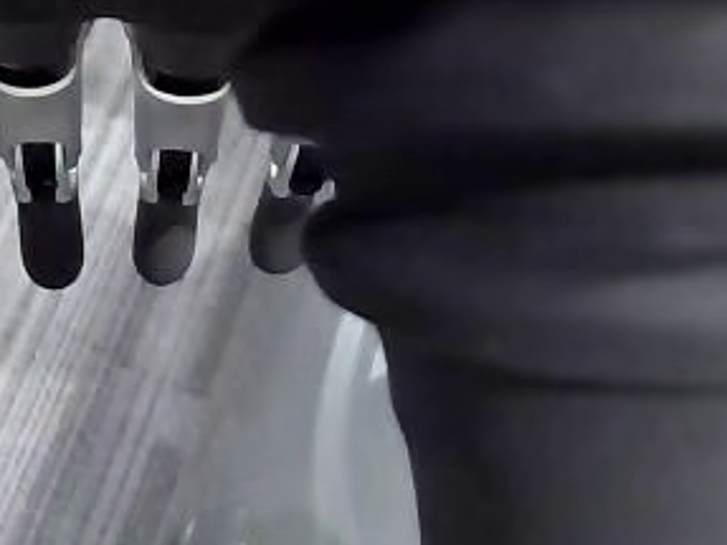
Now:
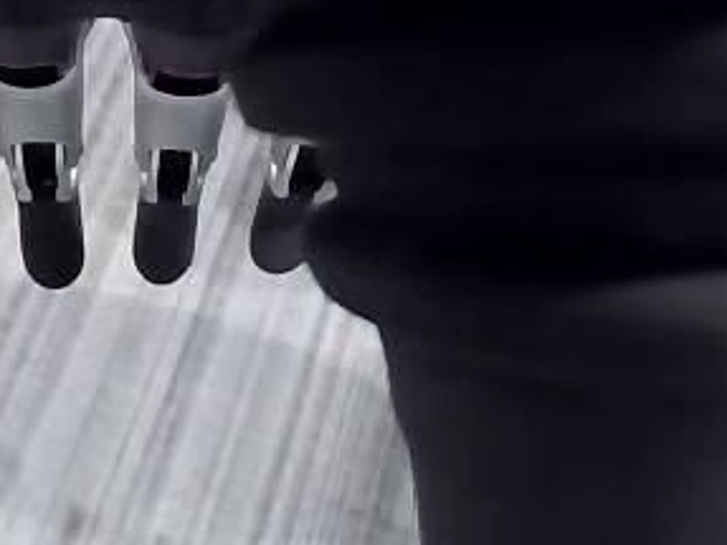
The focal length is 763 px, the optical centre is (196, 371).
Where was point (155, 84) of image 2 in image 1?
on the gripper
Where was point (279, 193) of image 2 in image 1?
on the gripper
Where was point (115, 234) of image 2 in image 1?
out of view
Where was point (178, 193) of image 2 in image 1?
on the gripper
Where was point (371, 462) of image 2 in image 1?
[122, 303]
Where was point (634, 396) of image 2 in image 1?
on the gripper
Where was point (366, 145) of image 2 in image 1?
on the gripper
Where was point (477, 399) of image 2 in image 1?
on the gripper
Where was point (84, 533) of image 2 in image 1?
out of view
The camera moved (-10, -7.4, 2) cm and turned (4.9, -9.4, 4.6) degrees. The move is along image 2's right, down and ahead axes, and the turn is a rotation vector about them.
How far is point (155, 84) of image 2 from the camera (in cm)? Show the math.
In image 1: it moves with the camera, so can't triangulate
Depth ~ 14.7 cm
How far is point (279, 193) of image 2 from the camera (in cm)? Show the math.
In image 1: it moves with the camera, so can't triangulate
Depth ~ 14.5 cm
